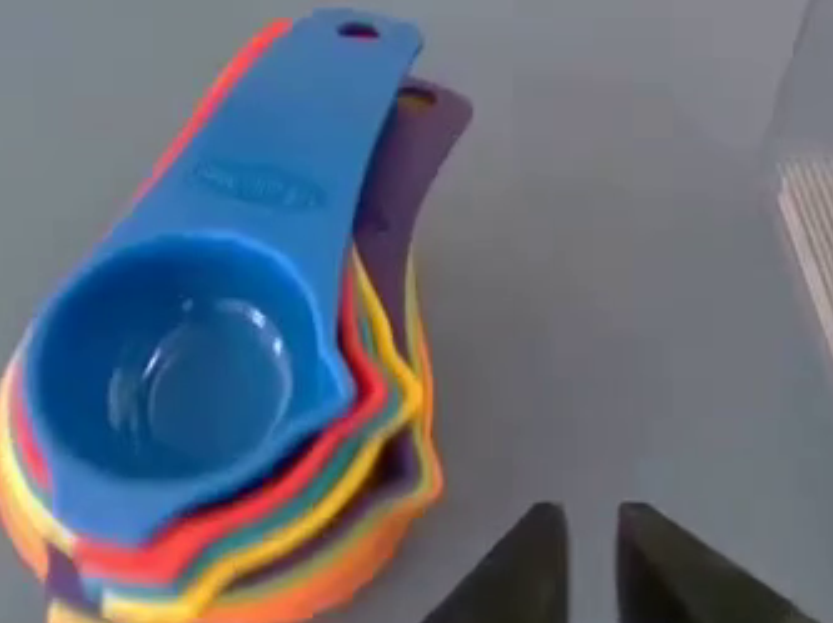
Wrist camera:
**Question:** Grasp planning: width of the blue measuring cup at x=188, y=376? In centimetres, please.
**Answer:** approx. 5.4 cm

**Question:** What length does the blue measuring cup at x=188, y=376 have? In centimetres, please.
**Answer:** approx. 9.5 cm

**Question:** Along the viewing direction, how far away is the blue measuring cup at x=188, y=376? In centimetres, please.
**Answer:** approx. 16.4 cm

